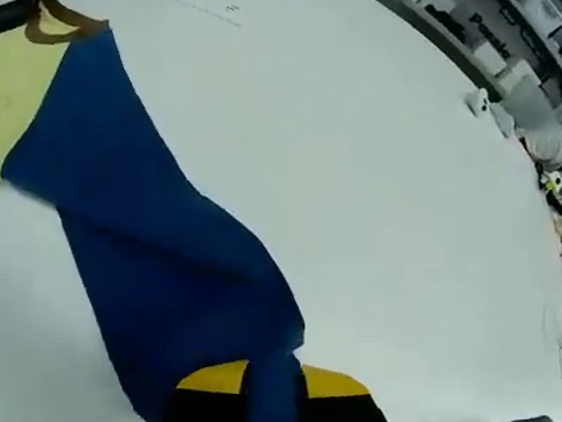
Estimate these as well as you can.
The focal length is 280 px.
* **the surface at <227, 307> camera depth:** 14.7 centimetres.
* **the surface at <194, 51> vs the surface at <282, 254> nearer camera:** The surface at <282, 254>.
* **viewer distance to the surface at <345, 233>:** 20.9 centimetres.
* **the surface at <345, 233> distance from the surface at <227, 307>:** 10.6 centimetres.
